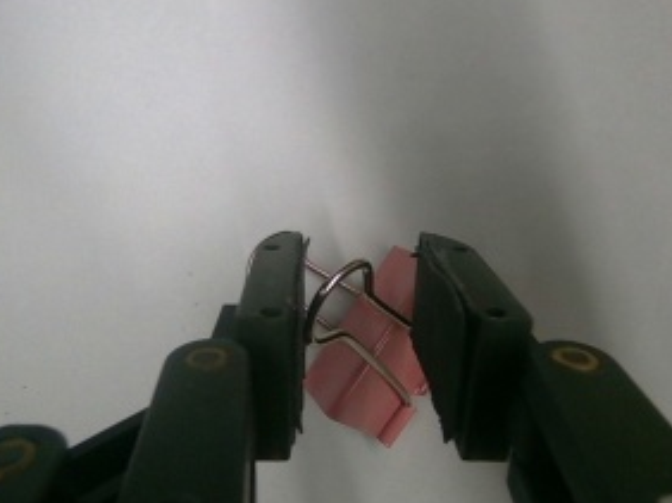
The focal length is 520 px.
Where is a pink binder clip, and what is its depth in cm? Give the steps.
Position in the image: (365, 377)
Endpoints: (355, 261), (369, 435)
Span in pixels = √((369 - 355)² + (435 - 261)²) = 175 px
Actual span ≈ 4.3 cm
Depth = focal length · actual span / span in pixels = 520 · 4.3 / 175 = 12.8 cm
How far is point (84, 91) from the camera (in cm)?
13.1
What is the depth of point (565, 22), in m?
0.140
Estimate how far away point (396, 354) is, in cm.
12.4
